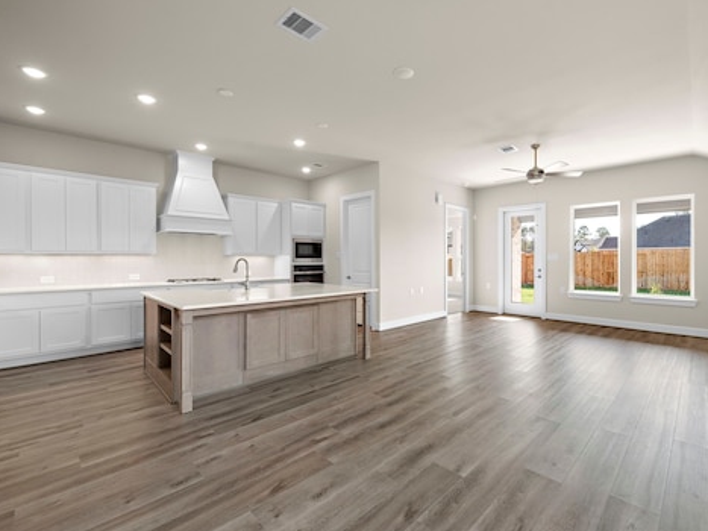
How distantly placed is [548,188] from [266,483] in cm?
663

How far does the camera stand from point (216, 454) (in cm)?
244

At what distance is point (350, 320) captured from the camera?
170 inches

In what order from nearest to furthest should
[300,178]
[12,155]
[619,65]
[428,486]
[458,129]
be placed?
[428,486] < [619,65] < [458,129] < [12,155] < [300,178]

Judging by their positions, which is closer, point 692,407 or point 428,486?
point 428,486

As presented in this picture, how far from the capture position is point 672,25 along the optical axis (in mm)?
2021

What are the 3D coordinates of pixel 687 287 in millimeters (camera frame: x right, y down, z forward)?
(5236, 349, 4939)

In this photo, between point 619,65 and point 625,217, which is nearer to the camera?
point 619,65

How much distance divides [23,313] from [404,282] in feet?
16.0

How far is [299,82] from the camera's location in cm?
332

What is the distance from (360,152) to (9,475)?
4687 mm

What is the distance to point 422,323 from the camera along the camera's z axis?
650 cm

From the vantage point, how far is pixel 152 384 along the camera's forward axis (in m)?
3.84

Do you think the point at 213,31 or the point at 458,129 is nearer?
the point at 213,31

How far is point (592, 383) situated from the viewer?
3.21 meters

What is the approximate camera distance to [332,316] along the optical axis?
417 cm

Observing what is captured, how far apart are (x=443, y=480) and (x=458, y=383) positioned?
1532 millimetres

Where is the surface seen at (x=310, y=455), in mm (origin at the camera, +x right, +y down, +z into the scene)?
(-242, 1179, 2337)

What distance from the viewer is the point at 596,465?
6.51 feet

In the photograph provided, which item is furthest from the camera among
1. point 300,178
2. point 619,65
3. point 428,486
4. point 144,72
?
point 300,178

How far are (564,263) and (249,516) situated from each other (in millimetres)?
6407

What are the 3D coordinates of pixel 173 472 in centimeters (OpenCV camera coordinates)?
(-100, 118, 228)

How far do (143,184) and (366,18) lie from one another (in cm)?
437
